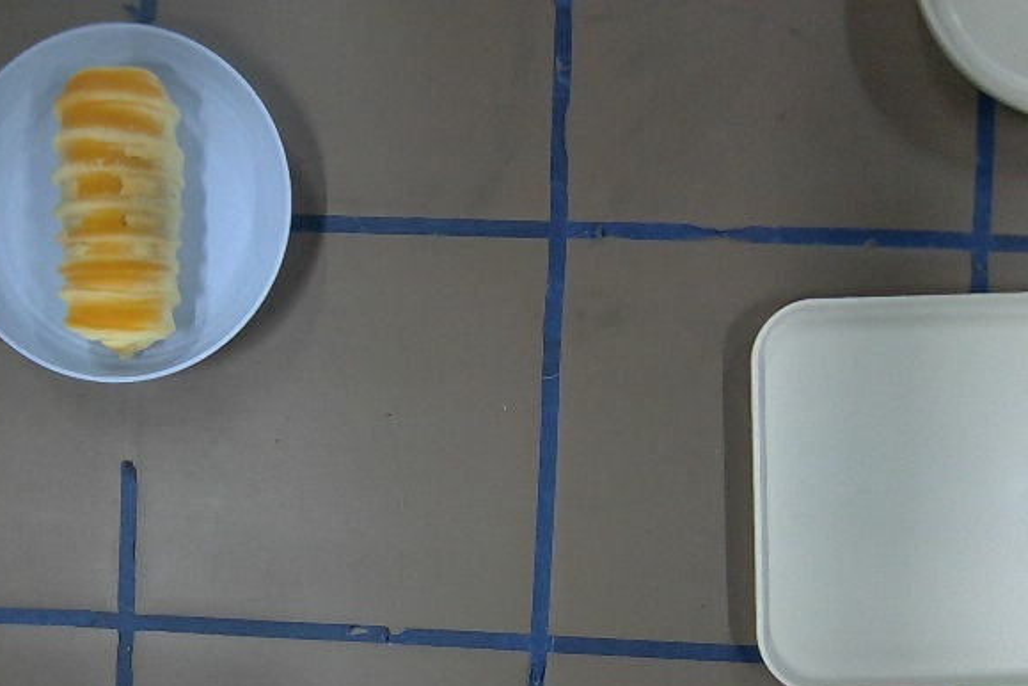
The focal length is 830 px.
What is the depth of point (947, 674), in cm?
46.2
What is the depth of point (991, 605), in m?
0.461
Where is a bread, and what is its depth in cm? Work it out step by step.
Location: (118, 176)
Edges: (118, 68), (118, 352)
Size in pixels = 352 - 68 = 284 px
Physical size ≈ 15.3 cm
Depth = focal length * physical size / size in pixels = 830 * 15.3 / 284 = 44.7 cm
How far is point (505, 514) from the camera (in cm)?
47.6
